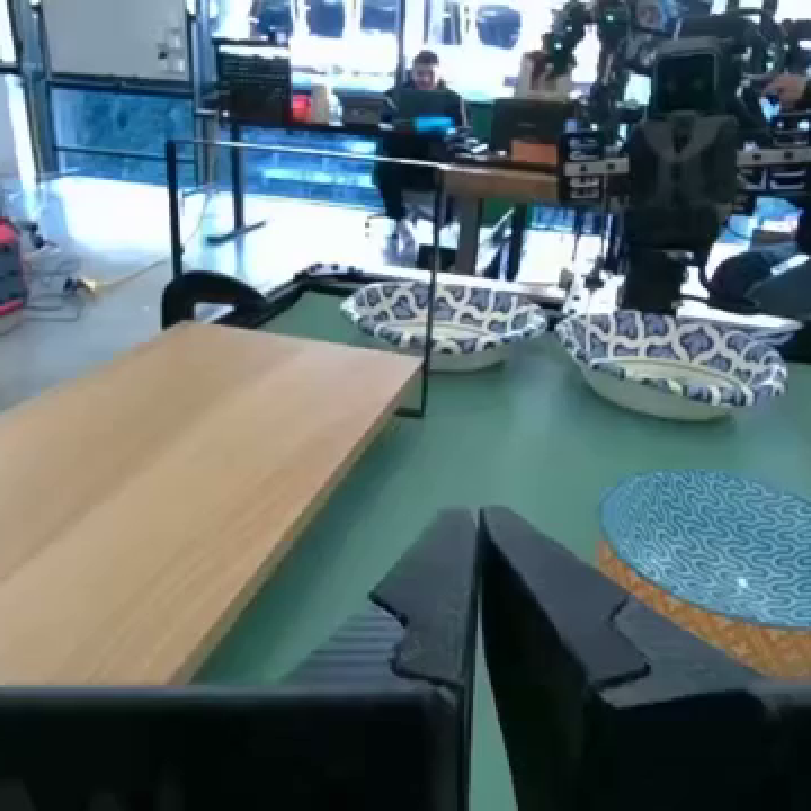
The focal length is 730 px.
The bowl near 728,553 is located 263 millimetres from the end effector's fingertips.
